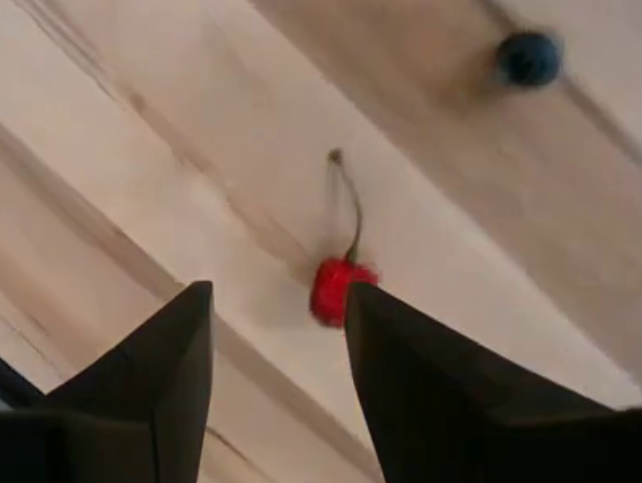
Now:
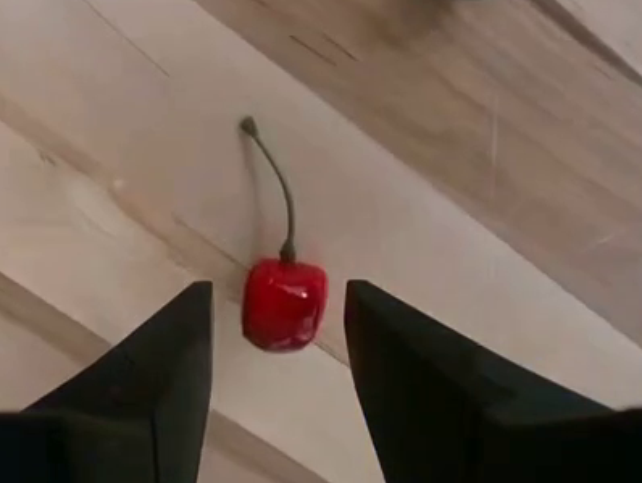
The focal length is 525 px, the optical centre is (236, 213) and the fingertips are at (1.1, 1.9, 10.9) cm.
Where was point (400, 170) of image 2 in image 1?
[448, 206]
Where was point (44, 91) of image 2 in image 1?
[185, 109]
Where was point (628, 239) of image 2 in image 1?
[622, 283]
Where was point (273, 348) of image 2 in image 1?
[331, 324]
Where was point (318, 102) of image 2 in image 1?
[392, 147]
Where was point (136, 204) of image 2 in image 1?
[240, 201]
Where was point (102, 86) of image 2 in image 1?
[230, 111]
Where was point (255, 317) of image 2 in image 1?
[320, 299]
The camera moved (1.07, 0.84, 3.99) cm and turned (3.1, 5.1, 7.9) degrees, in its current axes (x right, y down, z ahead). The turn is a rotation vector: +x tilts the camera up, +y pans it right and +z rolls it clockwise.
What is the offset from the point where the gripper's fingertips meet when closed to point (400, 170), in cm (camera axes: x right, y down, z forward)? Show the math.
Same point in image 1: (448, 206)
Lens distortion: small
With the camera's turn undone = (448, 206) rotated by (-3.1, -5.1, -7.9) degrees = (394, 209)
Shift in y = 209 - 170 = 39 px
Pixels from centre = 209 - 213 = -4 px
Depth = (focal length * move down - pixels from centre * move ahead) / shift = (525 * 0.84 - (-4) * 3.99) / 39 = (441 - (-15.96)) / 39 = 456.96 / 39 = 11.7 cm
Right of the camera = (x - centre x) * depth / focal length = (400 - 236) * 11.7 / 525 = 3.7 cm
Down from the camera = (y - centre y) * depth / focal length = (170 - 213) * 11.7 / 525 = -1.0 cm
From the fingertips = (right, down, depth) - fingertips = (3.7, -1.0, 11.7) - (1.1, 1.9, 10.9) = (2.6, -2.9, 0.8) cm
Between the fingers? no
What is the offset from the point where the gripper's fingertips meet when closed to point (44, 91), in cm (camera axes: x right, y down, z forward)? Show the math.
Same point in image 1: (185, 109)
Lens distortion: small
With the camera's turn undone = (185, 109) rotated by (-3.1, -5.1, -7.9) degrees = (126, 148)
Shift in x = 126 - 44 = 82 px
Pixels from centre = 126 - 236 = -110 px
Depth = (focal length * move right - pixels from centre * move ahead) / shift = (525 * 1.07 - (-110) * 3.99) / 82 = (561.75 - (-438.9)) / 82 = 1000.65 / 82 = 12.2 cm
Right of the camera = (x - centre x) * depth / focal length = (44 - 236) * 12.2 / 525 = -4.5 cm
Down from the camera = (y - centre y) * depth / focal length = (91 - 213) * 12.2 / 525 = -2.8 cm
From the fingertips = (right, down, depth) - fingertips = (-4.5, -2.8, 12.2) - (1.1, 1.9, 10.9) = (-5.6, -4.7, 1.3) cm
Between the fingers? no
